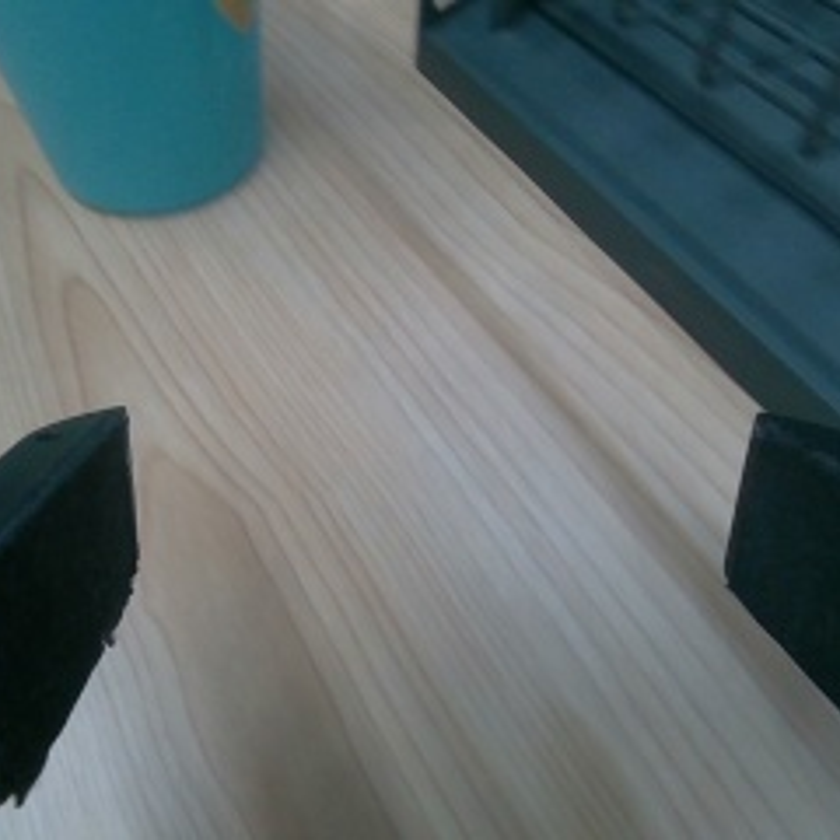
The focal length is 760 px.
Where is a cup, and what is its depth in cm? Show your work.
Position in the image: (131, 71)
Endpoints: (22, 106), (260, 106)
Size in pixels = 260 - 22 = 238 px
True size ≈ 5.8 cm
Depth = focal length * true size / size in pixels = 760 * 5.8 / 238 = 18.5 cm
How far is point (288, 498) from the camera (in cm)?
15.3
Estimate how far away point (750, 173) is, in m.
0.17
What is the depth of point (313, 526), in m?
0.15
